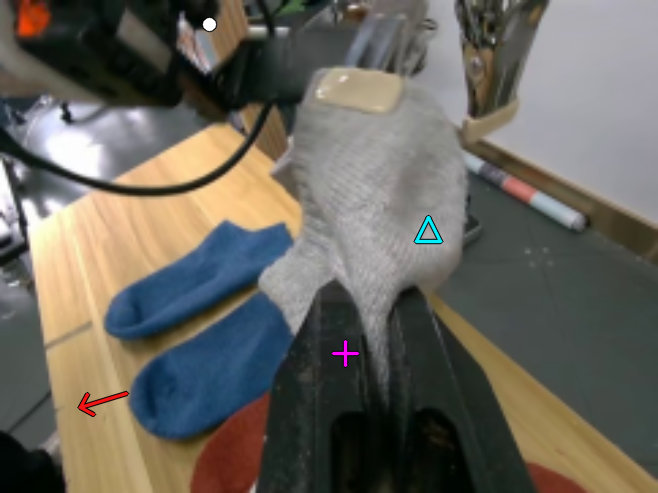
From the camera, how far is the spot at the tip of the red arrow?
About 31.1 cm from the camera.
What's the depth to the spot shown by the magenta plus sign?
Roughly 6.4 cm.
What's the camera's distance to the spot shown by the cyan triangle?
Approximately 9.3 cm.
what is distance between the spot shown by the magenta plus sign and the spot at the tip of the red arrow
Around 33.6 cm.
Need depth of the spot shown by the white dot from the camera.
The depth is 15.1 cm.
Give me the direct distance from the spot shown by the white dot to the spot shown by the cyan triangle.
Just about 12.0 cm.
